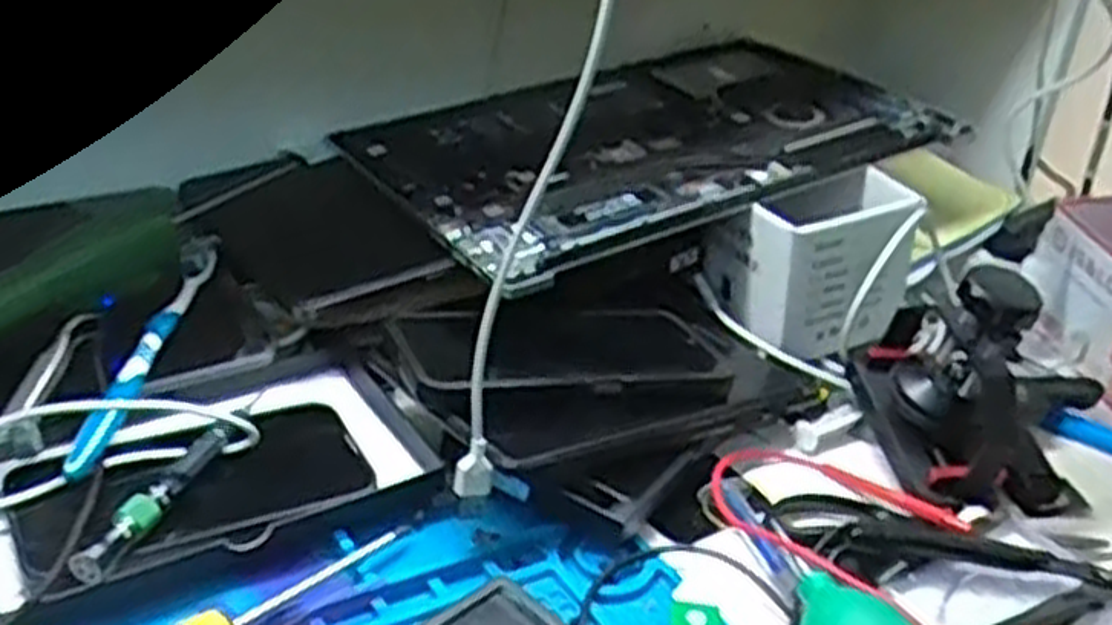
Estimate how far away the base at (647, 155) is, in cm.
75.0
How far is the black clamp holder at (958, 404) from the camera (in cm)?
58.7
